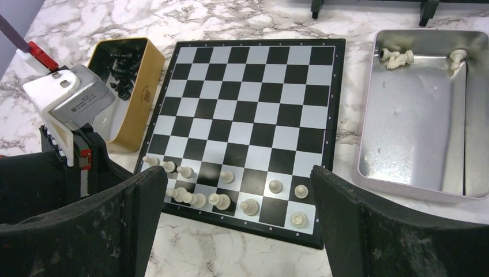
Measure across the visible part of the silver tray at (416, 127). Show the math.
Actual size ≈ 20.1 cm
Edge pixels: (419, 199), (428, 29)
Size in the image = √((428 − 419)² + (199 − 29)²) = 170 px
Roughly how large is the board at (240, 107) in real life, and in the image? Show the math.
Actual size ≈ 28.0 cm
Edge pixels: (227, 227), (248, 40)
Size in the image = √((248 − 227)² + (227 − 40)²) = 188 px
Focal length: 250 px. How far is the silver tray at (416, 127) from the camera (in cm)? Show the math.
Distance = focal length × actual size / size in the image = 250 × 20.1 / 170 = 29.6 cm
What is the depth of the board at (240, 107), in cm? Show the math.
Distance = focal length × actual size / size in the image = 250 × 28.0 / 188 = 37.2 cm
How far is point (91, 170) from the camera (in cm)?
21.4
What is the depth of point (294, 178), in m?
0.309
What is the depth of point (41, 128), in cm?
23.2
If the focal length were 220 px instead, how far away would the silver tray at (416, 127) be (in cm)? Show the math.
Distance = focal length × actual size / size in the image = 220 × 20.1 / 170 = 26.0 cm
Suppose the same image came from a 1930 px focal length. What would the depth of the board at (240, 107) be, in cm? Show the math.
Distance = focal length × actual size / size in the image = 1930 × 28.0 / 188 = 287.4 cm
